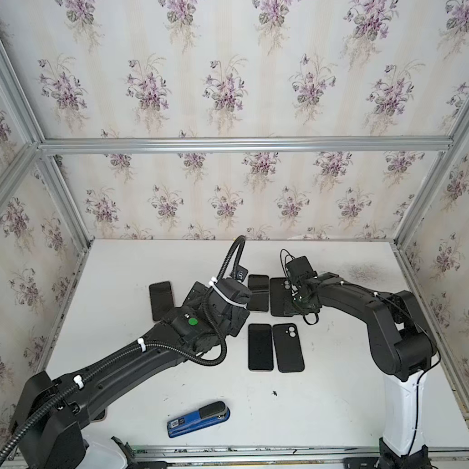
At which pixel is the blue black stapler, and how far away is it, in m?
(217, 411), 0.787 m
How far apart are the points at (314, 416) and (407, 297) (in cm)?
42.0
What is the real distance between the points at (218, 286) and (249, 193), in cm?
64.7
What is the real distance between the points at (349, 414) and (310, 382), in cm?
12.0
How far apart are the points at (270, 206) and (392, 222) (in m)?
0.470
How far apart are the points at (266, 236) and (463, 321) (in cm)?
69.0
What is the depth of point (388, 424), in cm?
65.2
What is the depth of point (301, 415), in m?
0.843
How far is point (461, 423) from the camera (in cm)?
83.8
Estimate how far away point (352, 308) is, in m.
0.660
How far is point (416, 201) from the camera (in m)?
1.155
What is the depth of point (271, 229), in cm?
126.0
